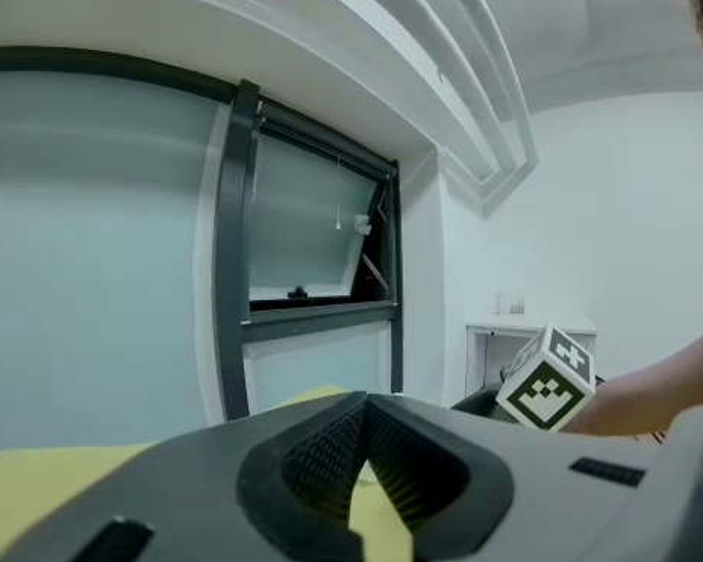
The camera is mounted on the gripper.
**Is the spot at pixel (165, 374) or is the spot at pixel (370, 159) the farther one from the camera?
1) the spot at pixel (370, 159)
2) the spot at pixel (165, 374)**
1

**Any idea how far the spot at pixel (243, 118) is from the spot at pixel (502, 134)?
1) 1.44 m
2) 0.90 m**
1

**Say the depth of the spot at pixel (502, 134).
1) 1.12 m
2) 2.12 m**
1

